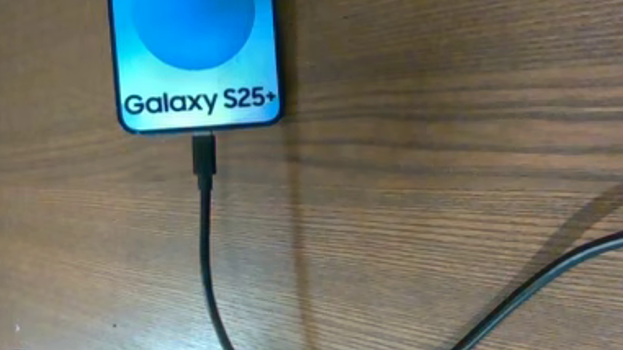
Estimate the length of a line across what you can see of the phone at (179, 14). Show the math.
Actual size ≈ 7.4 cm
Edge pixels: (109, 20), (276, 7)
Size in pixels = sqrt((276 - 109)^2 + (20 - 7)^2) = 168 px
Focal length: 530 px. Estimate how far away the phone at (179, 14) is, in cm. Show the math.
Depth = focal length * actual size / size in pixels = 530 * 7.4 / 168 = 23.3 cm
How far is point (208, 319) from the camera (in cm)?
29.3
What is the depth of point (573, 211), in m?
0.178
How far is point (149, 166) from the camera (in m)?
0.322
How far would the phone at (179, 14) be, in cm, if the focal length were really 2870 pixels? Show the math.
Depth = focal length * actual size / size in pixels = 2870 * 7.4 / 168 = 126.4 cm
